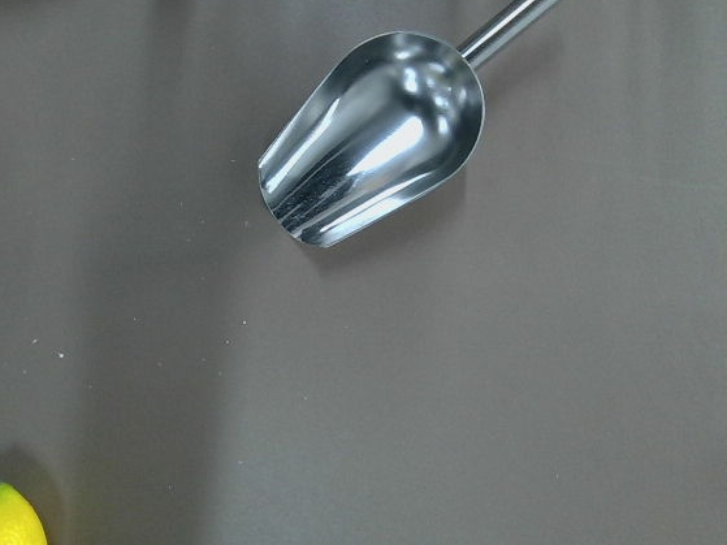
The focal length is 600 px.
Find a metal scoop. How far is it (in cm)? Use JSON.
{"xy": [386, 128], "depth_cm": 36.5}
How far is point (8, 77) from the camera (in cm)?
39.7
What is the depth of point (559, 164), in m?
0.39
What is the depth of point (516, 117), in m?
0.39
